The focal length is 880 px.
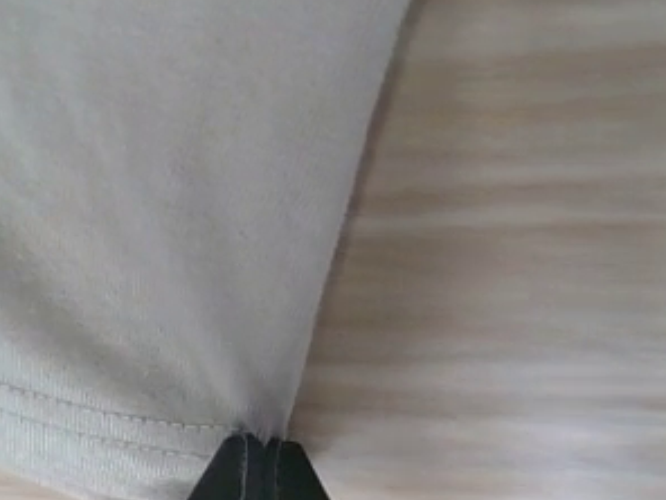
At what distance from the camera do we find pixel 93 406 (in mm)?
150

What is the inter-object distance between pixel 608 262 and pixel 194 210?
0.06m

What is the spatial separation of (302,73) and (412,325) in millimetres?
40

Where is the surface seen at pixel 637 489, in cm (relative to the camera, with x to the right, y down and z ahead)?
(4.8, 3.8, 13.7)

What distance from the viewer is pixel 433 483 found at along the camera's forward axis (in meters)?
0.14

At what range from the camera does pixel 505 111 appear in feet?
0.36

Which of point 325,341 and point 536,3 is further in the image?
point 325,341

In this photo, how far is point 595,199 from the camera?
114 millimetres

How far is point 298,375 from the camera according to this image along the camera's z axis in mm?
137

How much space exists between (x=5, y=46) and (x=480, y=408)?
8.5 cm

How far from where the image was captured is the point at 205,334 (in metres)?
0.14

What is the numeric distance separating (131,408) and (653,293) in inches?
3.34

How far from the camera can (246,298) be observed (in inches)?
5.15

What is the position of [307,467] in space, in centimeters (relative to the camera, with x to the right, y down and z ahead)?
(-0.4, 3.2, 12.6)

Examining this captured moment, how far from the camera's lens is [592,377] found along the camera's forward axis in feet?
0.42

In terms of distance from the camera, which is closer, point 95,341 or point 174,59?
point 174,59

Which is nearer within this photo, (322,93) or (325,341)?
(322,93)

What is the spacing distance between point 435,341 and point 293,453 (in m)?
0.03

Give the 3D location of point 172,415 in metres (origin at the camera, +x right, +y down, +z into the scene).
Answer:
(-0.028, 0.028, 0.148)

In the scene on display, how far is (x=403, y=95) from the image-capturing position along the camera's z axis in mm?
112

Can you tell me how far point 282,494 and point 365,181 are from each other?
0.140 ft
